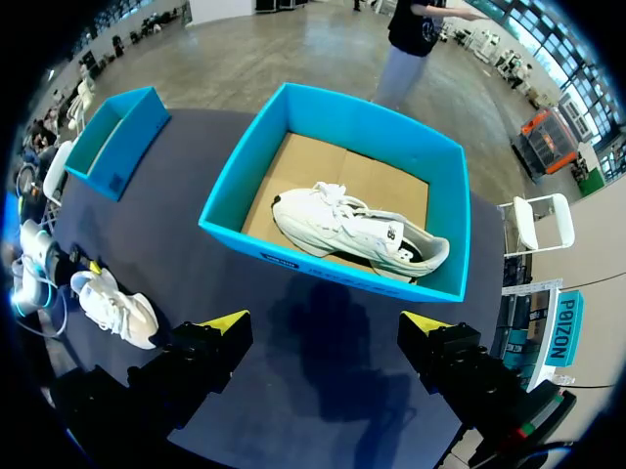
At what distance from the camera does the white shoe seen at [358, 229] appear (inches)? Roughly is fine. It's about 11 in away.
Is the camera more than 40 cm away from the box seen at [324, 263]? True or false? False.
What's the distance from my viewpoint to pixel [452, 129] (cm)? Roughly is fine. Its depth is about 166 cm.
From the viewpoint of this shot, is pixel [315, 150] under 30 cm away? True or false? False.
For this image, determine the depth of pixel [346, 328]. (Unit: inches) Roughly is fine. Pixel [346, 328] sits about 14 in away.
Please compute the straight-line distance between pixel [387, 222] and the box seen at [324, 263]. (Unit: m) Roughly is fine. I get 0.13 m.
